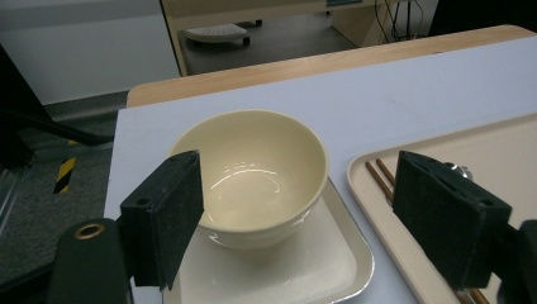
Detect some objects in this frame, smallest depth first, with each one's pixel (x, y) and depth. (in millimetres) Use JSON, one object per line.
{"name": "beige tray", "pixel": [327, 260], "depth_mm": 213}
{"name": "cream bowl", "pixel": [264, 171], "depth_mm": 264}
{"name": "beige tray", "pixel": [500, 156], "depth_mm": 288}

